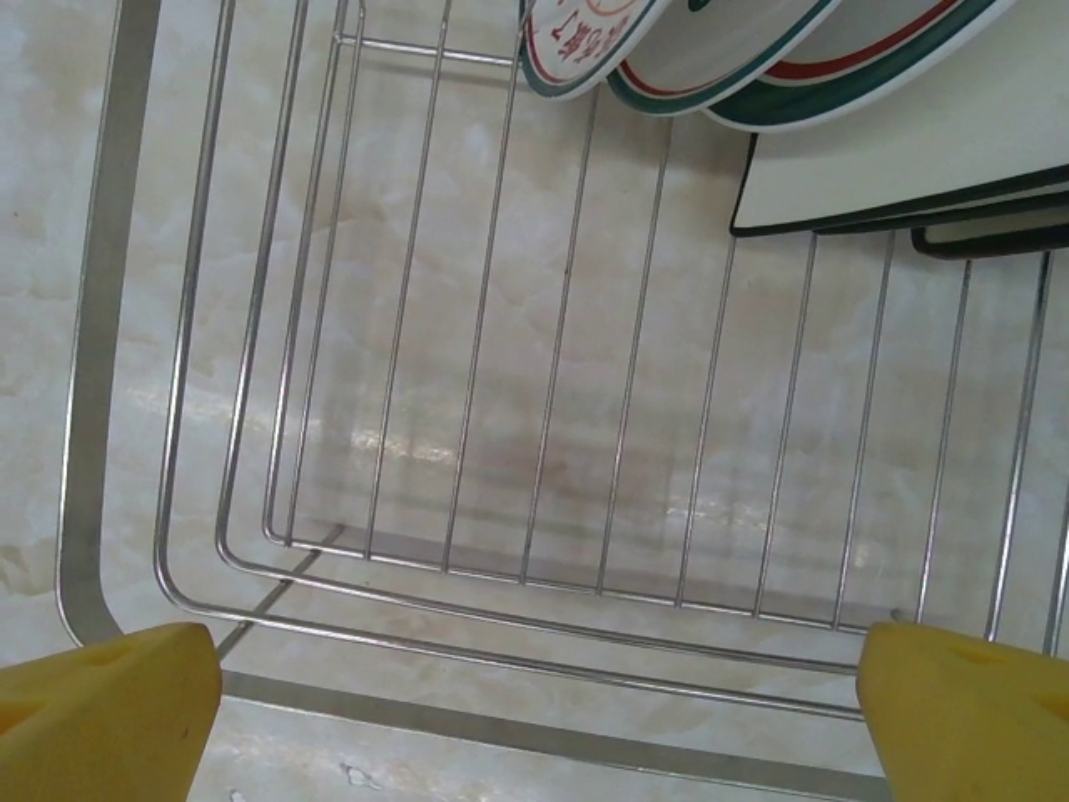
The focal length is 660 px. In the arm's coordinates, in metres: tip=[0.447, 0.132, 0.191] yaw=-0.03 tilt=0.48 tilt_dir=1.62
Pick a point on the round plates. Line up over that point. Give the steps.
Round plates: pixel (668, 40)
Where the gripper would land: (554, 507)
Error right in the image ~ 0.040 m
Error up in the image ~ 0.162 m
Image right, in the arm's axes = (cos(yaw), sin(yaw)) = (cos(-0.03), sin(-0.03)) = (1.000, -0.030)
Image up, in the arm's axes = (-sin(yaw), cos(yaw)) = (0.030, 1.000)
Move = error right * image right + error up * image up = 0.040 * (1.000, -0.030) + 0.162 * (0.030, 1.000) = (0.045, 0.161) m
New position = tip + move = (0.447, 0.132) + (0.045, 0.161) = (0.492, 0.293) m
Distance to move = sqrt(0.045**2 + 0.161**2) = 0.167 m
Lined up before the move (within 0.02 m)? 0.167 >= 0.02, so no
